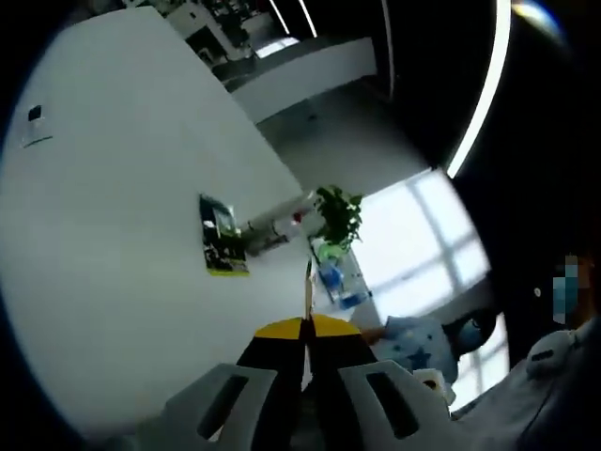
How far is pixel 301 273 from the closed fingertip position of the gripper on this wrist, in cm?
61.0

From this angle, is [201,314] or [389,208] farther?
[389,208]

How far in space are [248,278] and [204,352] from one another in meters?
0.20

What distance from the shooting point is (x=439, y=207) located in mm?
2257

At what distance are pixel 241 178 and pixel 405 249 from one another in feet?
7.55

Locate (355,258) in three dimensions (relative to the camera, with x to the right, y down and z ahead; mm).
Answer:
(652, 423, 2443)

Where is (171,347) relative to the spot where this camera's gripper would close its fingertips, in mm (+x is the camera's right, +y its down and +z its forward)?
(-143, 83, 27)

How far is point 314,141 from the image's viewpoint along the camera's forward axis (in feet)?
9.86

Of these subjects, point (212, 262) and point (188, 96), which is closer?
point (212, 262)

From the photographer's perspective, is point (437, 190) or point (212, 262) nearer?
point (212, 262)

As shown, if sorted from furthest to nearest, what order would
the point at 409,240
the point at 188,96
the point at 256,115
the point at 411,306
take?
the point at 256,115 → the point at 409,240 → the point at 411,306 → the point at 188,96

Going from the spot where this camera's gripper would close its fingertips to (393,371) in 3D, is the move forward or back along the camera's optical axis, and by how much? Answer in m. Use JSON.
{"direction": "back", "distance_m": 0.075}

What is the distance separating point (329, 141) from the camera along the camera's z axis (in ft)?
9.63

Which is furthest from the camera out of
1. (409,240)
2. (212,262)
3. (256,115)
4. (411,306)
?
(256,115)

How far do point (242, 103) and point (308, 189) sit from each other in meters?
1.58

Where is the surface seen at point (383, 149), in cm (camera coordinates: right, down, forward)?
(119.3, -113.0, 266.3)

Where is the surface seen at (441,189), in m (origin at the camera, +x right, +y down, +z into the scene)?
(1.956, -0.511, 2.301)

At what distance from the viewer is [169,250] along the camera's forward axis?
218 millimetres

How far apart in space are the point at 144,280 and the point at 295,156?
10.113 feet

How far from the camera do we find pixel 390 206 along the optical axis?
8.144 ft

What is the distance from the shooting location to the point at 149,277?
0.558 ft

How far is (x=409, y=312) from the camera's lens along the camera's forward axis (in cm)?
203.9

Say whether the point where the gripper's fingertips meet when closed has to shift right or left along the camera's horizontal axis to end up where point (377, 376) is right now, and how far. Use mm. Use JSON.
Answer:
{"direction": "right", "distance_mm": 27}

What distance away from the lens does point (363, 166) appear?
8.809 feet

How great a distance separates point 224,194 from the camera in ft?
1.39

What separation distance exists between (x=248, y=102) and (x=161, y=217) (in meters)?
2.77

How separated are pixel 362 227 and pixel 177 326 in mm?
2522
